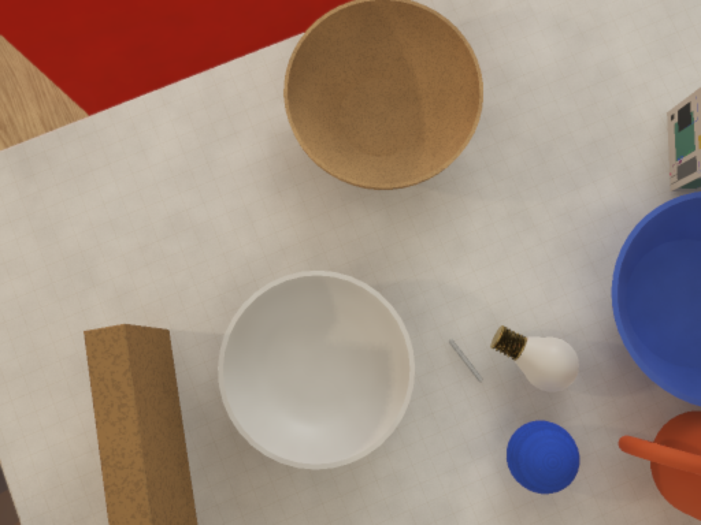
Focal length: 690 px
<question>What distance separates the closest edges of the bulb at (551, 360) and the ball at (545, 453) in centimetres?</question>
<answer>1.8 cm</answer>
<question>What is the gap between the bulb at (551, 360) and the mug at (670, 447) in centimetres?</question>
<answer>4.1 cm</answer>
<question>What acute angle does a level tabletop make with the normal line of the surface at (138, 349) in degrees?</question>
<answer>0°</answer>
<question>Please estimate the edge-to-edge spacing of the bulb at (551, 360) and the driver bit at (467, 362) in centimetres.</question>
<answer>1.8 cm</answer>
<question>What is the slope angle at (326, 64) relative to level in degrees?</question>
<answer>50°</answer>
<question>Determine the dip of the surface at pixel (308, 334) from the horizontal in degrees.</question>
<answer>0°</answer>
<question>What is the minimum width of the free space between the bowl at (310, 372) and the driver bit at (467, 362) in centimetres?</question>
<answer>3.7 cm</answer>
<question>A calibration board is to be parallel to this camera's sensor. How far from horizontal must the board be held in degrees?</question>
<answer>7°</answer>
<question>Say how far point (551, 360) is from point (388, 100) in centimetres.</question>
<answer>20.0 cm</answer>
